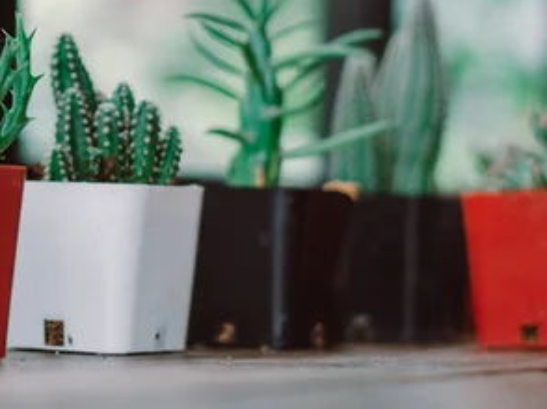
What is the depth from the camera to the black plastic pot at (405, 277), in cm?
110.0
